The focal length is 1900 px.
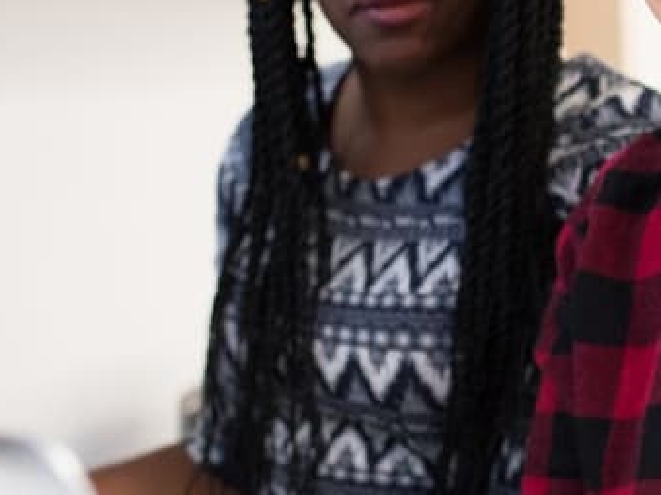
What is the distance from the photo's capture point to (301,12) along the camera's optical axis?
5.64 feet

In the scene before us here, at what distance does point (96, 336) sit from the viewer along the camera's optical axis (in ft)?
7.04

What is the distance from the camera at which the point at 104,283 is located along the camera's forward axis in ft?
7.05

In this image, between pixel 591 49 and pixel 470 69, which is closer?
pixel 470 69

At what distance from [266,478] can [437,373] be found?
0.21 metres

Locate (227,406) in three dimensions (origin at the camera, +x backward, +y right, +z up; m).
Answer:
(-1.68, -0.09, -0.14)

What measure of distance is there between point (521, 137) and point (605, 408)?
37 centimetres

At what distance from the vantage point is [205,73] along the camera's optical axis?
2.18m

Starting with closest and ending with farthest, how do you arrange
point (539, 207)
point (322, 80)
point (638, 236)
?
point (638, 236) → point (539, 207) → point (322, 80)

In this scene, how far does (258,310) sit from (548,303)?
0.34 meters

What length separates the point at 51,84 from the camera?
6.87ft

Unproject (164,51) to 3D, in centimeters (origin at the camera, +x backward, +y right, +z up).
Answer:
(-215, -19, 22)

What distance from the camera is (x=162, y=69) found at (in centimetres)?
216

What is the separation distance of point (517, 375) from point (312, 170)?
283mm

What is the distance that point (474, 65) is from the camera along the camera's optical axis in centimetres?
161

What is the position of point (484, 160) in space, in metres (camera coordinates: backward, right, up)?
(-1.51, 0.12, 0.07)

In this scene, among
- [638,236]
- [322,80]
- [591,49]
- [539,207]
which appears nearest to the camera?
[638,236]

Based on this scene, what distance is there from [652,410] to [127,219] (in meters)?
1.11

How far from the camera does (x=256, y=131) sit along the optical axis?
1699mm

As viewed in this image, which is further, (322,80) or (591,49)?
(591,49)

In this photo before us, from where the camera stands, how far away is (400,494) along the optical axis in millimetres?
1526

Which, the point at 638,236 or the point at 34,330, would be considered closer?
the point at 638,236

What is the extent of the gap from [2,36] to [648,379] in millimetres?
1096
